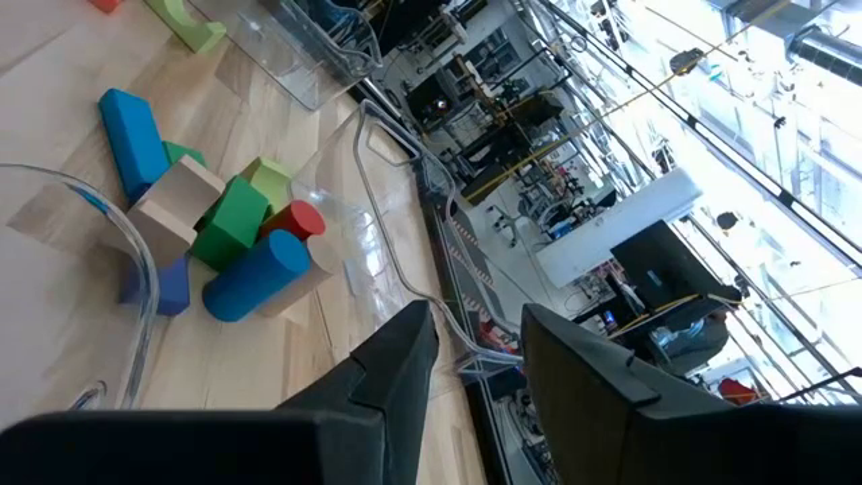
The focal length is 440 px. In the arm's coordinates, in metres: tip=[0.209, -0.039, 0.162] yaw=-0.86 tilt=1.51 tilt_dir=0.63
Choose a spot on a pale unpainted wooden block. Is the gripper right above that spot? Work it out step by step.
Pale unpainted wooden block: at (186, 190)
Where the gripper would land: below the picture
Offset right in the picture ≈ -0.082 m
Offset up in the picture ≈ 0.146 m
Picture right, in the arm's axes = (cos(yaw), sin(yaw)) = (cos(-0.86), sin(-0.86)) = (0.652, -0.758)
Picture up, in the arm's axes = (-sin(yaw), cos(yaw)) = (0.758, 0.652)
Move = offset right * picture right + offset up * picture up = -0.082 * (0.652, -0.758) + 0.146 * (0.758, 0.652) = (0.057, 0.157) m
Goal = tip + move = (0.209, -0.039) + (0.057, 0.157) = (0.266, 0.118) m
Length of the move = sqrt(0.057^2 + 0.157^2) = 0.167 m
Lined up (within 0.02 m)? 0.167 >= 0.02, so no
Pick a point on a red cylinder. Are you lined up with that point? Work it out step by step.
Red cylinder: at (298, 217)
Where the gripper would land: below the picture
Offset right in the picture ≈ -0.027 m
Offset up in the picture ≈ 0.174 m
Picture right, in the arm's axes = (cos(yaw), sin(yaw)) = (cos(-0.86), sin(-0.86)) = (0.652, -0.758)
Picture up, in the arm's axes = (-sin(yaw), cos(yaw)) = (0.758, 0.652)
Move = offset right * picture right + offset up * picture up = -0.027 * (0.652, -0.758) + 0.174 * (0.758, 0.652) = (0.114, 0.134) m
Goal = tip + move = (0.209, -0.039) + (0.114, 0.134) = (0.323, 0.095) m
Length of the move = sqrt(0.114^2 + 0.134^2) = 0.176 m
Lined up (within 0.02 m)? 0.176 >= 0.02, so no
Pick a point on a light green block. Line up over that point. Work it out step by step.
Light green block: at (202, 34)
Where the gripper would land: below the picture
Offset right in the picture ≈ -0.192 m
Offset up in the picture ≈ 0.354 m
Picture right, in the arm's axes = (cos(yaw), sin(yaw)) = (cos(-0.86), sin(-0.86)) = (0.652, -0.758)
Picture up, in the arm's axes = (-sin(yaw), cos(yaw)) = (0.758, 0.652)
Move = offset right * picture right + offset up * picture up = -0.192 * (0.652, -0.758) + 0.354 * (0.758, 0.652) = (0.143, 0.376) m
Goal = tip + move = (0.209, -0.039) + (0.143, 0.376) = (0.352, 0.337) m
Length of the move = sqrt(0.143^2 + 0.376^2) = 0.402 m
Already lined up (within 0.02 m)? 0.402 >= 0.02, so no
